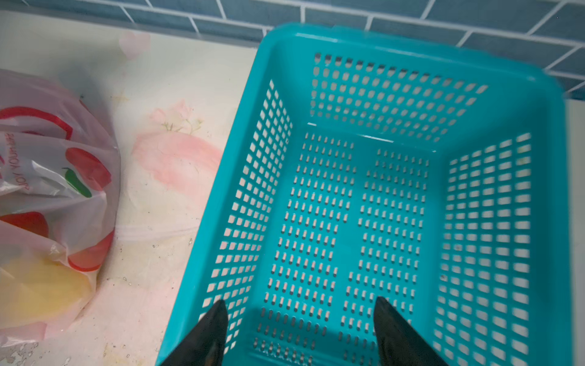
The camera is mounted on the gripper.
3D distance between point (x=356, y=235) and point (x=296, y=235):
7.3cm
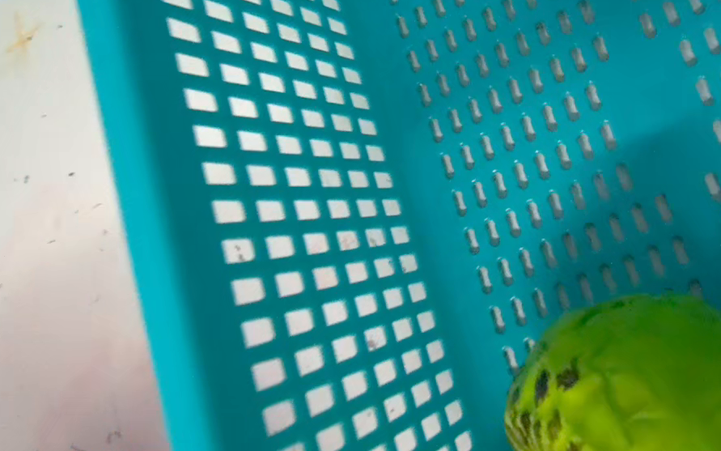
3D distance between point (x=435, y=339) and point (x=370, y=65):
10.8cm
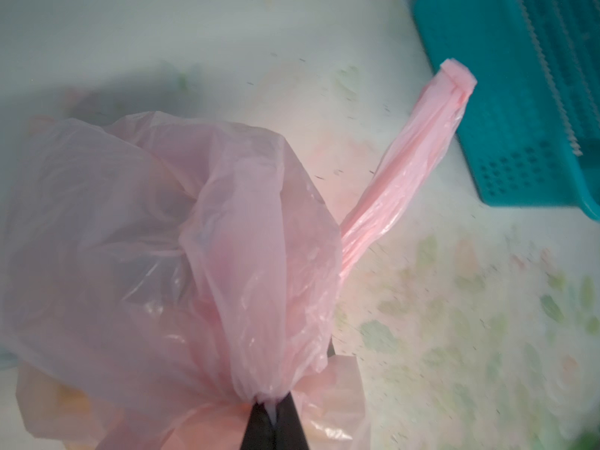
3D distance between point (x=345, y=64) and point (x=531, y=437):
50.2cm
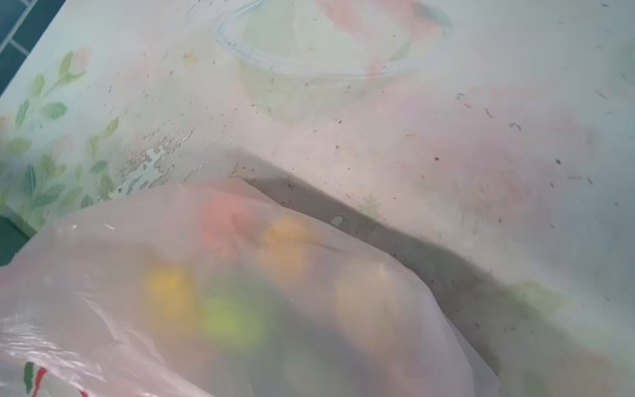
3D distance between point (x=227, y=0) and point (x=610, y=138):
42.6cm
